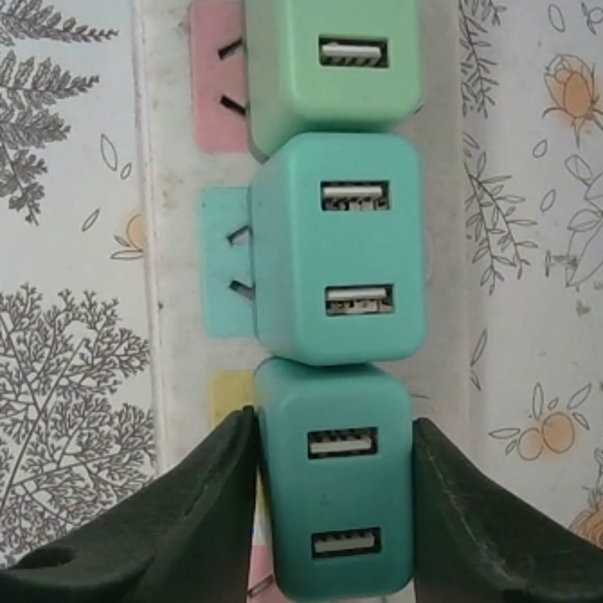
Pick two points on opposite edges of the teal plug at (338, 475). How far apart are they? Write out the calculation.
Real size ≈ 4.1 cm
Edges: (331, 369), (348, 598)
Apparent size = √((348 − 331)² + (598 − 369)²) = 230 px
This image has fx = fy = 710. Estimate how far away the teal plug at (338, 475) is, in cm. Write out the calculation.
Depth = focal length × real size ÷ apparent size = 710 × 4.1 ÷ 230 = 12.7 cm
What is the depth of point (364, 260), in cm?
12.3
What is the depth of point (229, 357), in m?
0.16
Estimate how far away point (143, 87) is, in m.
0.16
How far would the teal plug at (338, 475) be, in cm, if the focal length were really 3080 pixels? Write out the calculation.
Depth = focal length × real size ÷ apparent size = 3080 × 4.1 ÷ 230 = 54.9 cm
